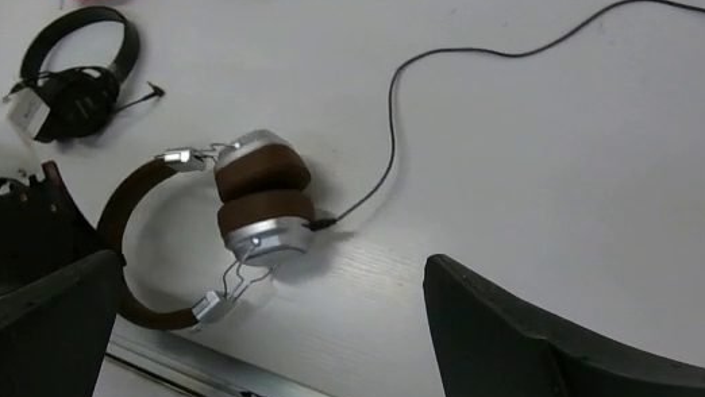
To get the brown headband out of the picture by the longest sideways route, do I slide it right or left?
right

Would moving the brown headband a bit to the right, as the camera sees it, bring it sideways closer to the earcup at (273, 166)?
yes

